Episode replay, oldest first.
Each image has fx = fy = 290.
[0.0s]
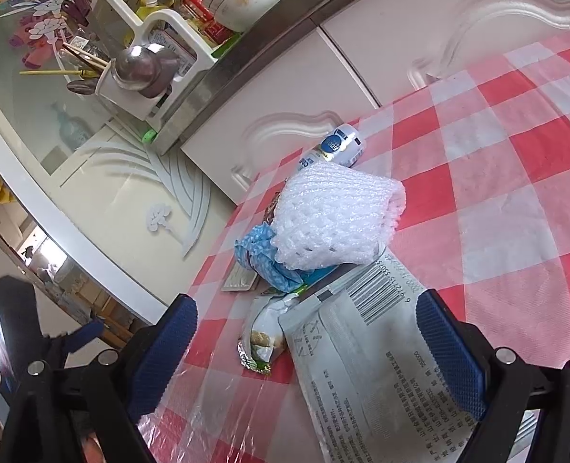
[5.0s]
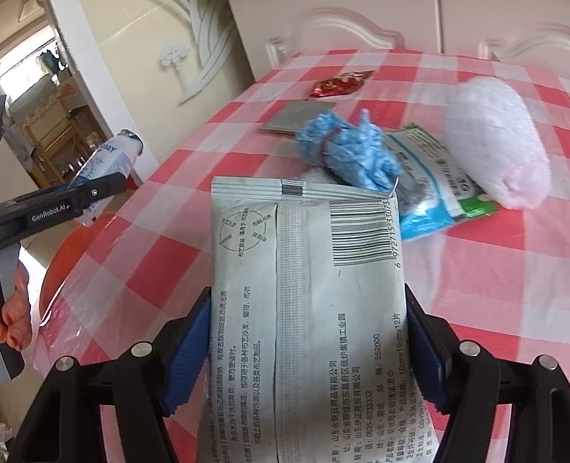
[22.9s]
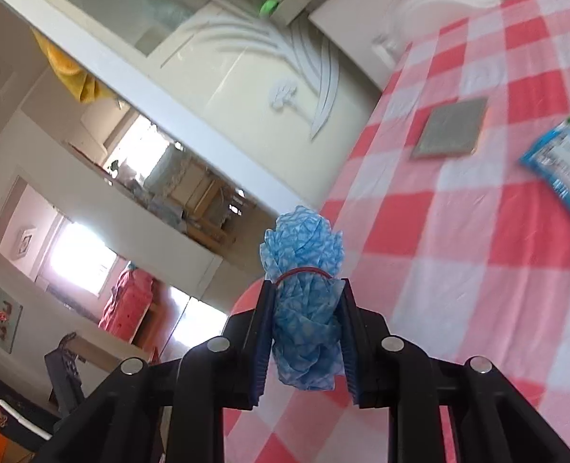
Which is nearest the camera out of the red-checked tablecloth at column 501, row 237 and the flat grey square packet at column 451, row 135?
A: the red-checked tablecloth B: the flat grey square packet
A
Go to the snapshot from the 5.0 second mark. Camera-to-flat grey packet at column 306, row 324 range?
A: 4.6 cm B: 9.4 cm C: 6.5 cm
B
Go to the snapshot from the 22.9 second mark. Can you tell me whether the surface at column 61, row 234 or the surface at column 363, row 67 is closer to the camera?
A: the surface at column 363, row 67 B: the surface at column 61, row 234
A
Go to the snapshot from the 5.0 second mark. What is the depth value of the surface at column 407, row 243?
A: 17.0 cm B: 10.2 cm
A
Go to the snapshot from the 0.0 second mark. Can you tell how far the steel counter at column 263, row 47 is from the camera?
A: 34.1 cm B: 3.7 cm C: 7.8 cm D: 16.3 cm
A
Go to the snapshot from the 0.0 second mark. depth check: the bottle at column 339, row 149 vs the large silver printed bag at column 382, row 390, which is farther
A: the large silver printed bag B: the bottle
B
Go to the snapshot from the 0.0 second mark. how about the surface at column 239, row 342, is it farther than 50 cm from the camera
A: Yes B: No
B
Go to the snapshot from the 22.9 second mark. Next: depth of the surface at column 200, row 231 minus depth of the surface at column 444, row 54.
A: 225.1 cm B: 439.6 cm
A
